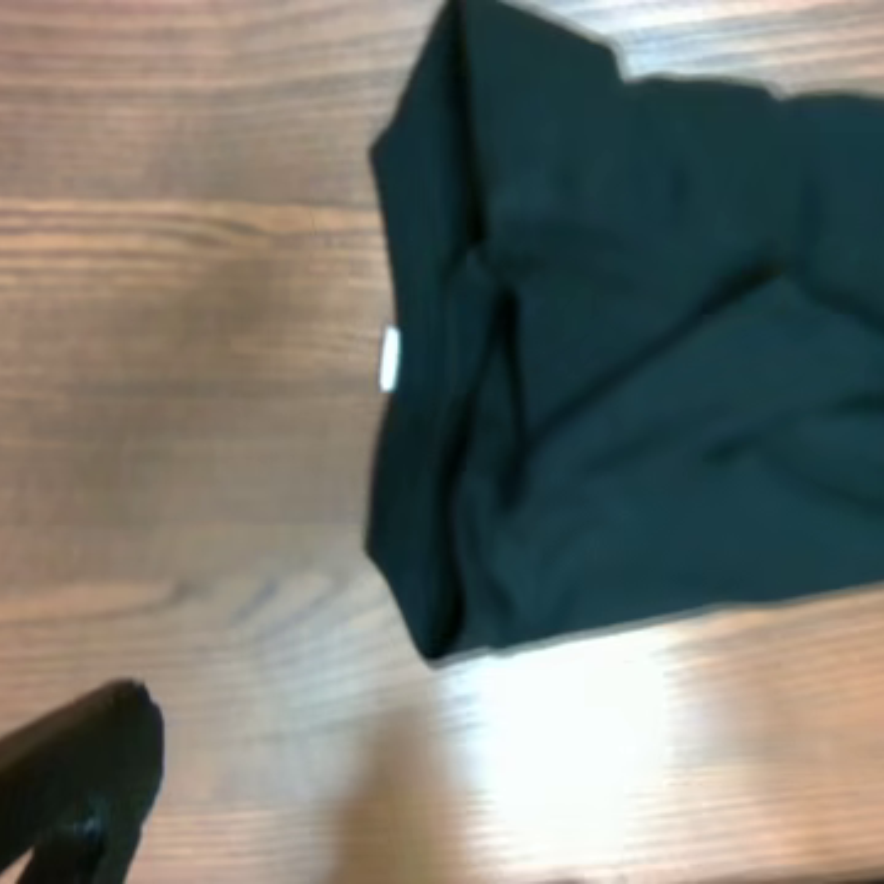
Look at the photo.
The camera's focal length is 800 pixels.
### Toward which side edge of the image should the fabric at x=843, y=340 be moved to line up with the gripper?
left

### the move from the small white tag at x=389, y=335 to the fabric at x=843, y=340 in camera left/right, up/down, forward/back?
0.192 m to the right, then 0.002 m down, then 0.001 m forward

